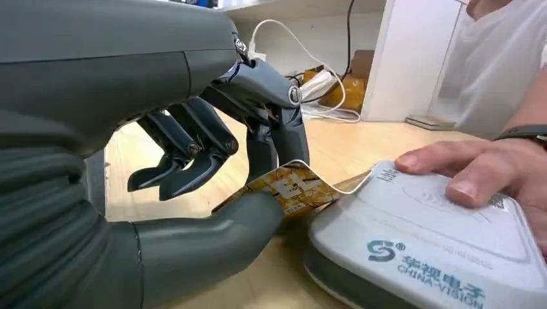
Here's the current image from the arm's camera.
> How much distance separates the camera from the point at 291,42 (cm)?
103.1 centimeters.
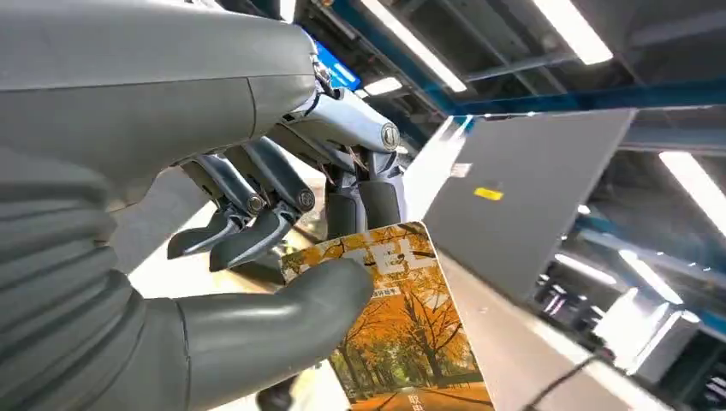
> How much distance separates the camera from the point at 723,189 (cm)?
250.8 centimeters.
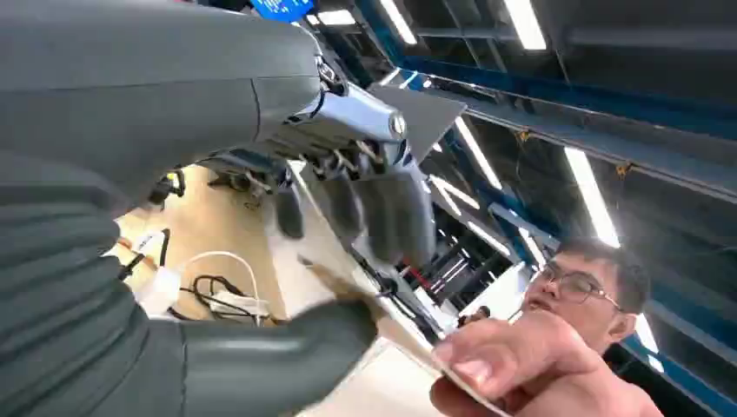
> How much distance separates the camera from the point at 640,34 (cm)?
201.9 centimeters.
